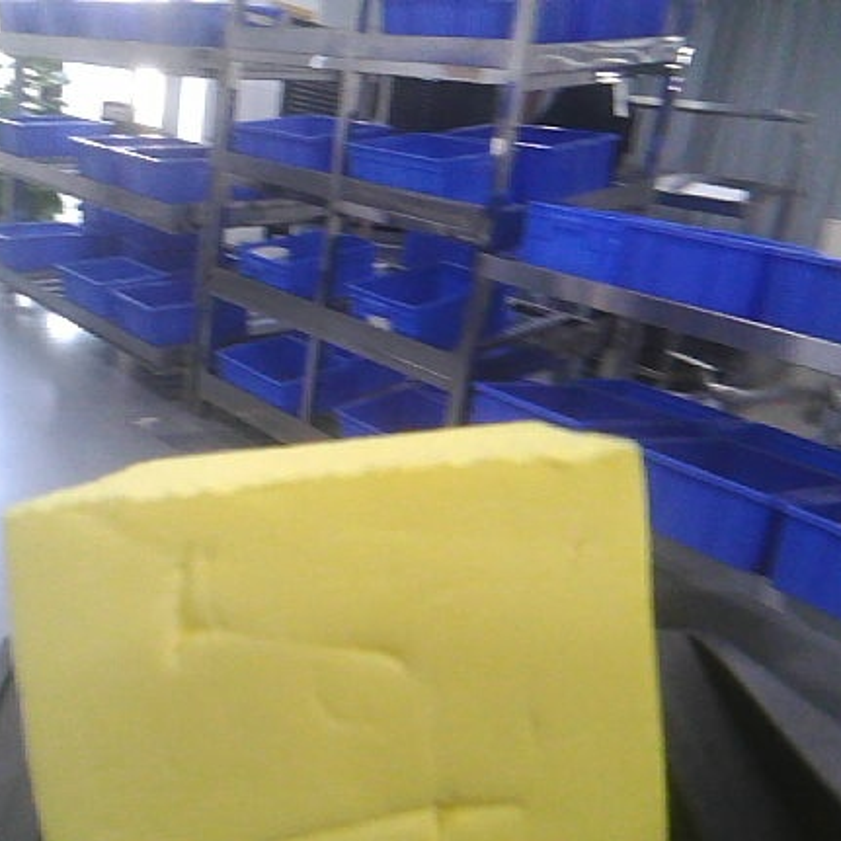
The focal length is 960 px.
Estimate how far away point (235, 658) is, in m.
0.077
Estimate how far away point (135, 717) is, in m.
0.076
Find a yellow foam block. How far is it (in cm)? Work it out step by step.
Location: (340, 664)
Endpoints: (23, 718), (656, 674)
Size in pixels = √((656 - 23)² + (718 - 674)²) = 635 px
Physical size ≈ 5.3 cm
Depth = focal length × physical size / size in pixels = 960 × 5.3 / 635 = 8.0 cm
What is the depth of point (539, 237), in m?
2.492
